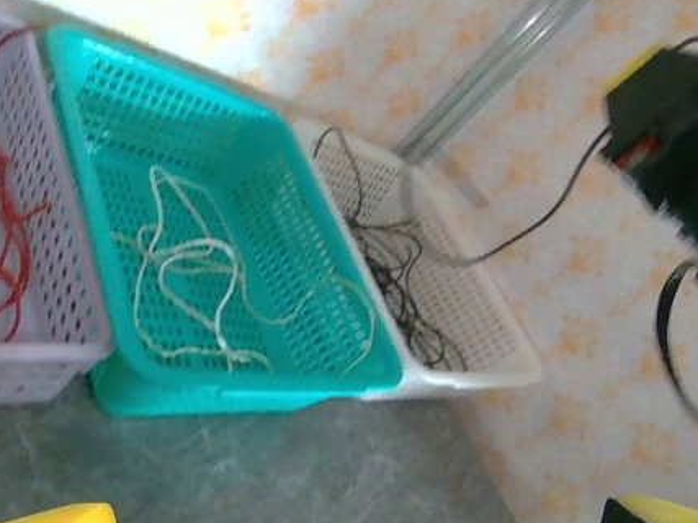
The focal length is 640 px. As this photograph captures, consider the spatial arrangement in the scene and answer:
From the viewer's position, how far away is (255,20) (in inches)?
25.74

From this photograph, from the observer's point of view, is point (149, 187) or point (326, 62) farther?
point (326, 62)

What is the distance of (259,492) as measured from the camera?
1.640 feet

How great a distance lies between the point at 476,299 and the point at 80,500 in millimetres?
534

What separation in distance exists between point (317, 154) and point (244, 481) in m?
0.415

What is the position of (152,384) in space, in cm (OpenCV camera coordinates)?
(-11.5, 7.2, 37.3)

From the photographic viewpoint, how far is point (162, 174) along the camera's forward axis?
26.06 inches

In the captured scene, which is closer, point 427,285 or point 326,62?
point 326,62

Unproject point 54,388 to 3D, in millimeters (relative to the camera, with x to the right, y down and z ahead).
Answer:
(-193, 83, 416)

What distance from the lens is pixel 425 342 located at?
796 millimetres

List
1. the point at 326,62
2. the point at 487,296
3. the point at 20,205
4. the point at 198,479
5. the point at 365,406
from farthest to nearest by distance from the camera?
the point at 487,296 → the point at 326,62 → the point at 365,406 → the point at 20,205 → the point at 198,479

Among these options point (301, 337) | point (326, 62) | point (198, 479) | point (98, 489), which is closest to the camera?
point (98, 489)

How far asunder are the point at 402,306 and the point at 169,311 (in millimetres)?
344

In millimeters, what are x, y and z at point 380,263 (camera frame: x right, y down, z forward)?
(41, 4, 842)

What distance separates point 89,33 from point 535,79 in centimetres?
51.9

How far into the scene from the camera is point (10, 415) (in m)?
0.410

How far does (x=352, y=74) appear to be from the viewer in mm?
767

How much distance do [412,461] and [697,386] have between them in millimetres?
305

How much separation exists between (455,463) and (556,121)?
1.394 feet

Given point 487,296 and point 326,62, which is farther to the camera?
point 487,296

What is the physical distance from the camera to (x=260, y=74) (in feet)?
2.331

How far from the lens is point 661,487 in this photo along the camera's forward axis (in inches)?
26.20

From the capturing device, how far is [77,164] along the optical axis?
448 millimetres
